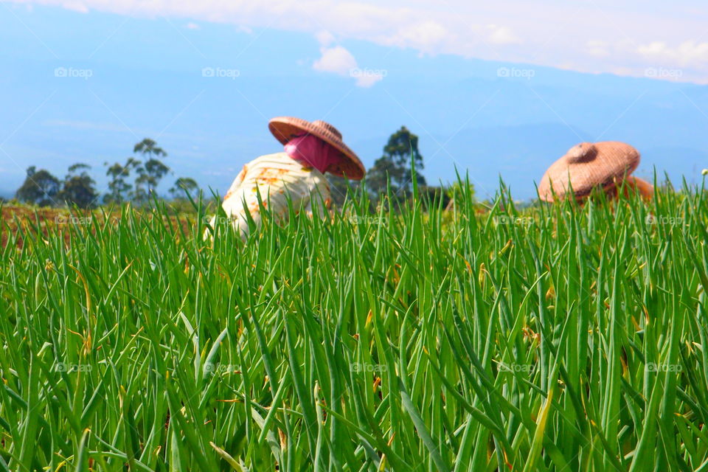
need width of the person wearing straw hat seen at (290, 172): Close to 0.5 meters.
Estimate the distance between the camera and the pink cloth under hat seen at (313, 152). 4.4 meters or so.
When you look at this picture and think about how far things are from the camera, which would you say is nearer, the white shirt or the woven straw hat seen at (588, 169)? The nearer one is the white shirt.
